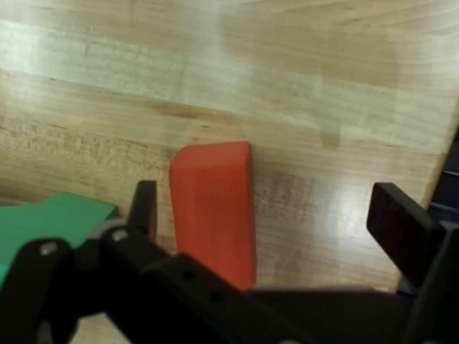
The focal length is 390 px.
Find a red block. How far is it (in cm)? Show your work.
Position in the image: (210, 170)
Edge pixels: (174, 219), (253, 215)
Size in pixels = √((253 − 174)² + (219 − 215)²) = 79 px
Real size ≈ 3.8 cm
Distance from the camera = focal length × real size / size in pixels = 390 × 3.8 / 79 = 18.8 cm
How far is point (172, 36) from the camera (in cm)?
20.2
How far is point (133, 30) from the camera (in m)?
0.205
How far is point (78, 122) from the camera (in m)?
0.225
